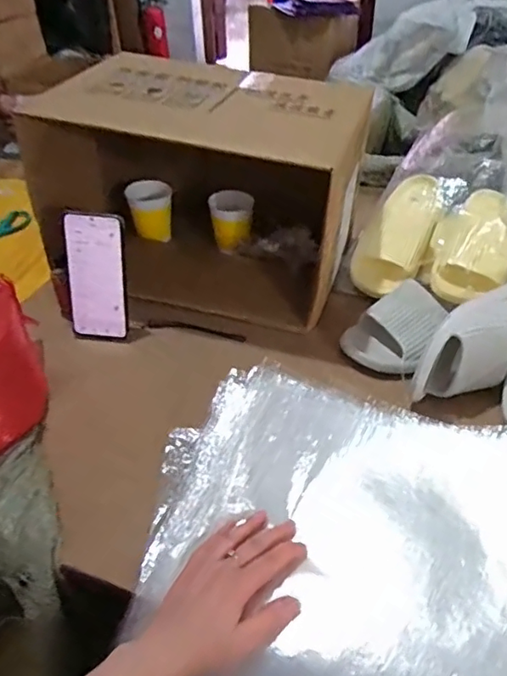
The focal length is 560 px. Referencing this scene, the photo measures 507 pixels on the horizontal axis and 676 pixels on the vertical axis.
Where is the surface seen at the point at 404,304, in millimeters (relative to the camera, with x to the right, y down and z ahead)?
(209, -44, 764)

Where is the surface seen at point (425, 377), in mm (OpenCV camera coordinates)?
(204, 48, 649)

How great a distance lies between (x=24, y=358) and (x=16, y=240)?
0.45 meters

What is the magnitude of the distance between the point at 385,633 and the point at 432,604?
0.05 metres

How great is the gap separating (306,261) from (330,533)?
18.86 inches

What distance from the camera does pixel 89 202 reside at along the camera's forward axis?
89.9cm

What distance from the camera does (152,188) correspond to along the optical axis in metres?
0.93

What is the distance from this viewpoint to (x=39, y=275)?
3.201ft

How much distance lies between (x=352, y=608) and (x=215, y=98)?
674 mm

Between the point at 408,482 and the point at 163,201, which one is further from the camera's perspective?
the point at 163,201

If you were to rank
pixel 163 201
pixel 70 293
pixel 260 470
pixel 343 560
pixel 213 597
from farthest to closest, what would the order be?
pixel 163 201 > pixel 70 293 > pixel 260 470 > pixel 343 560 > pixel 213 597

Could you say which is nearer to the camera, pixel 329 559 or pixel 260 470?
pixel 329 559

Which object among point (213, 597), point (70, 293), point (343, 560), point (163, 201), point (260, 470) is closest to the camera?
point (213, 597)

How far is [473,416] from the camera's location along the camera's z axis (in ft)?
2.24

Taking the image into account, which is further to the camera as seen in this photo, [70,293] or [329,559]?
[70,293]

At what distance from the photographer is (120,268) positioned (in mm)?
764

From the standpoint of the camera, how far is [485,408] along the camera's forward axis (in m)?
0.69

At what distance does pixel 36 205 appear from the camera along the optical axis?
2.770ft

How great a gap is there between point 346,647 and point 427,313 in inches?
17.81

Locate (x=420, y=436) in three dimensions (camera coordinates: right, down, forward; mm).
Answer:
(184, 108, 594)

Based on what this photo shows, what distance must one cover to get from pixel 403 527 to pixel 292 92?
0.64m

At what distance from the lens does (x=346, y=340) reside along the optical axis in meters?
0.76

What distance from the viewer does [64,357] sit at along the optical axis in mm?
763
